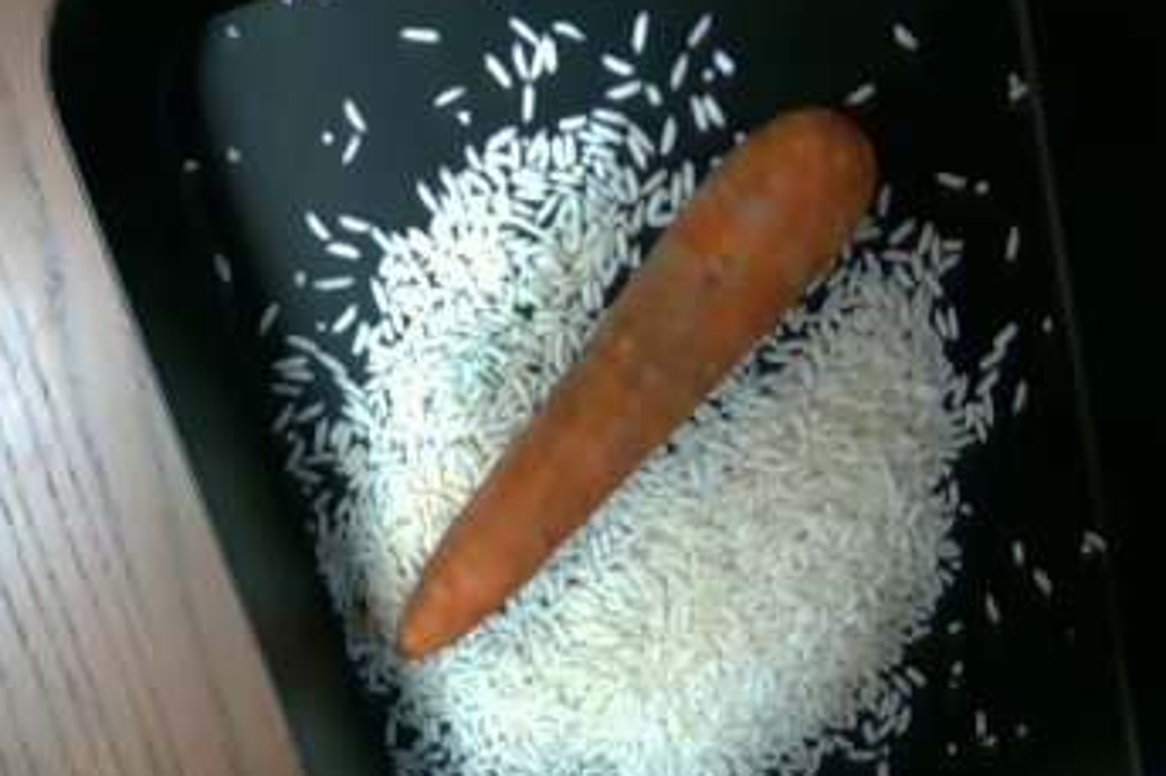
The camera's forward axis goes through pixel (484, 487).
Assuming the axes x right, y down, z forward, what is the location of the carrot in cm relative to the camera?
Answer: [4.7, -4.3, 19.3]
